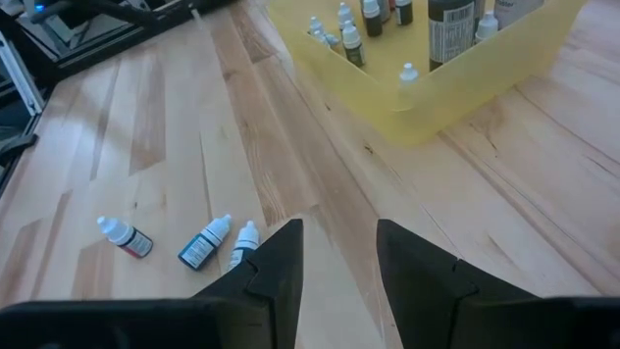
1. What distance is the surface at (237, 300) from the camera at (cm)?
5.7
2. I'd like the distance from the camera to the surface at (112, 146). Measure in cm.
40.4
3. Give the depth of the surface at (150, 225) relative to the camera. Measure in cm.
28.9
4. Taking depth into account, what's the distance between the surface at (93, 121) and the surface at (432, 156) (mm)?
470
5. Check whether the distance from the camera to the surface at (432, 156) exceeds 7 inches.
yes
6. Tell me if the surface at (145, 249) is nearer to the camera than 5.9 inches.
no
